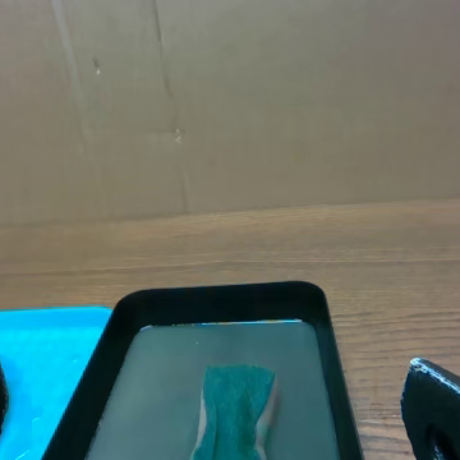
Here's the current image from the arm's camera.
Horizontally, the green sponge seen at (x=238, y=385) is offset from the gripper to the right.
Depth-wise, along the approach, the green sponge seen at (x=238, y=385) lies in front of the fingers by 147 mm.
